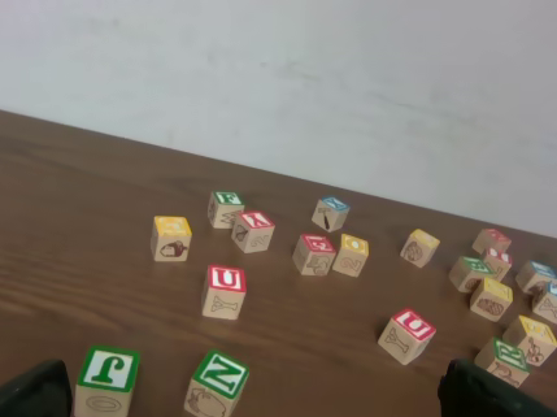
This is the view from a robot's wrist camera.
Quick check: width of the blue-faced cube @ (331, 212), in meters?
0.037

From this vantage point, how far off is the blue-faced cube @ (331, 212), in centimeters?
50.4

